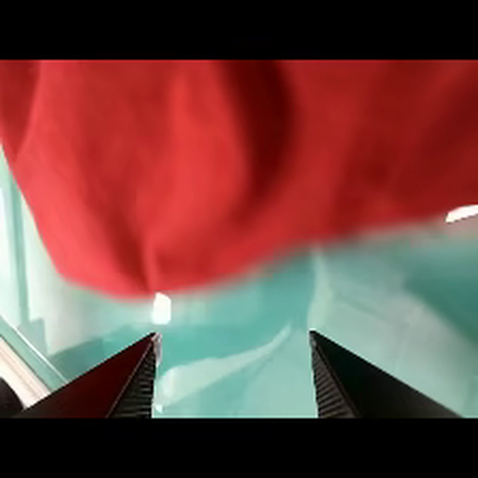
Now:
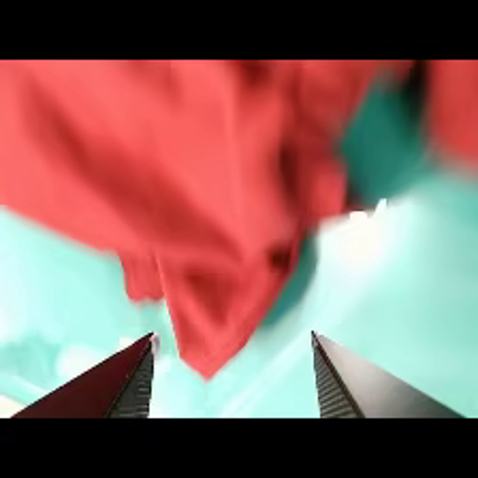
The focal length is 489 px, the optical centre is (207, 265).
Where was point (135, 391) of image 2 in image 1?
on the gripper
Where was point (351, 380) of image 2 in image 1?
on the gripper
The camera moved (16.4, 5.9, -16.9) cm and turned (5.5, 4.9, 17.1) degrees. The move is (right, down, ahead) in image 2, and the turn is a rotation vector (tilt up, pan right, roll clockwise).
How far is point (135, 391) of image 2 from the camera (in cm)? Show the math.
Same point in image 1: it moves with the camera, so can't triangulate
Depth by eye: about 16.8 cm
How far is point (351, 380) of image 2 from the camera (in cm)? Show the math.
Same point in image 1: it moves with the camera, so can't triangulate
Depth by eye: about 14.9 cm
